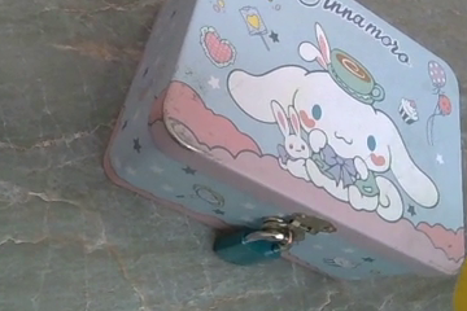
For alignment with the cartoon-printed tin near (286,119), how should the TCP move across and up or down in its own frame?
The gripper should go 3.7 centimetres to the right and 3.8 centimetres down.
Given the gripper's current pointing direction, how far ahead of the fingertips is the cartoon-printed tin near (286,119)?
About 12.9 centimetres along the axis.
